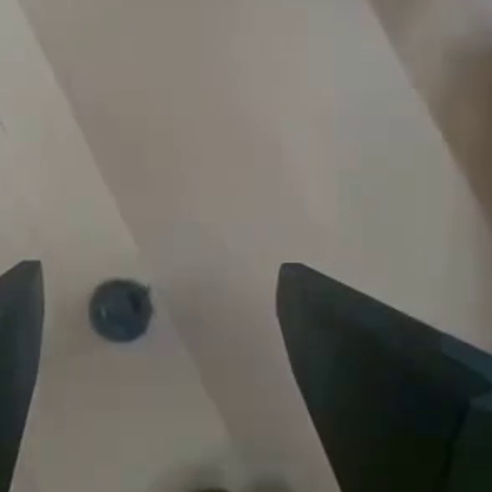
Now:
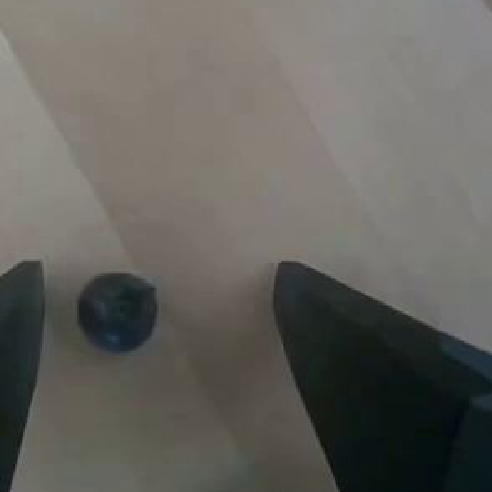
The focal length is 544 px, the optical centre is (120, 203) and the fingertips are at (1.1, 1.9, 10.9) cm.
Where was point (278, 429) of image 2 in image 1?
[259, 409]
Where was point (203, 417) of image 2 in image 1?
[196, 397]
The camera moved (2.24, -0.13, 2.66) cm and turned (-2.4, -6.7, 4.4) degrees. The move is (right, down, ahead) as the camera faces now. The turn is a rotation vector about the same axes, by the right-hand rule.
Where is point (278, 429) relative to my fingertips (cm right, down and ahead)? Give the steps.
Match in image 1: (259, 409)
Lens distortion: small
Without the rotation = (259, 409) rotated by (2.4, 6.7, -4.4) degrees = (342, 377)
Disparity in x = 342 - 278 = 64 px
Pixels from centre = 342 - 120 = 222 px
Depth = (focal length × move right - pixels from centre × move ahead) / disparity = (544 × 2.24 - 222 × 2.66) / 64 = (1218.56 - 590.52) / 64 = 628.04 / 64 = 9.8 cm
Right of the camera = (x - centre x) × depth / focal length = (278 - 120) × 9.8 / 544 = 2.8 cm
Down from the camera = (y - centre y) × depth / focal length = (429 - 203) × 9.8 / 544 = 4.1 cm
From the fingertips = (right, down, depth) - fingertips = (2.8, 4.1, 9.8) - (1.1, 1.9, 10.9) = (1.7, 2.2, -1.1) cm
Would closing now pinch that exact spot? maybe
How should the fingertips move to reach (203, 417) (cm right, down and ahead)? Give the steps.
Match in image 1: (196, 397)
Lens distortion: small
Without the rotation = (196, 397) rotated by (2.4, 6.7, -4.4) degrees = (275, 367)
Disparity in x = 275 - 203 = 72 px
Pixels from centre = 275 - 120 = 155 px
Depth = (focal length × move right - pixels from centre × move ahead) / disparity = (544 × 2.24 - 155 × 2.66) / 72 = (1218.56 - 412.3) / 72 = 806.26 / 72 = 11.2 cm
Right of the camera = (x - centre x) × depth / focal length = (203 - 120) × 11.2 / 544 = 1.7 cm
Down from the camera = (y - centre y) × depth / focal length = (417 - 203) × 11.2 / 544 = 4.4 cm
From the fingertips = (right, down, depth) - fingertips = (1.7, 4.4, 11.2) - (1.1, 1.9, 10.9) = (0.6, 2.5, 0.3) cm
Would closing now pinch that exact spot? no
